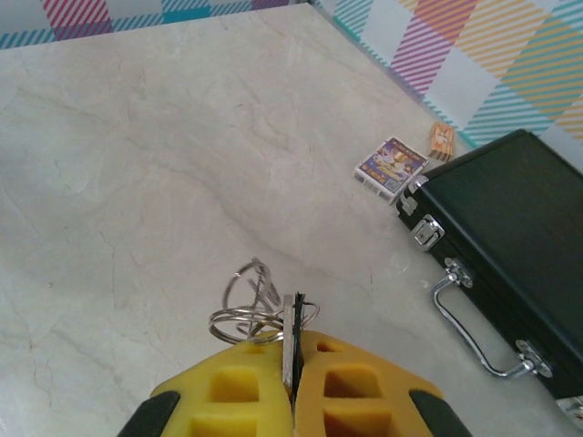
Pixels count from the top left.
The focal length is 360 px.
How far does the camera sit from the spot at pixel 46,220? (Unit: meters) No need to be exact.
0.35 meters

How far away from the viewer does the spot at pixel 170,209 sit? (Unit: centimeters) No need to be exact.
38 centimeters

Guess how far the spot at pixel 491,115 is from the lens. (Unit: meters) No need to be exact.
0.50 meters

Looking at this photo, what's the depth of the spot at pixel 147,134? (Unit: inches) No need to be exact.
17 inches

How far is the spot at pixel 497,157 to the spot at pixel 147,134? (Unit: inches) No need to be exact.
16 inches

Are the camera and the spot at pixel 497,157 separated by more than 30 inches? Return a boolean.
false

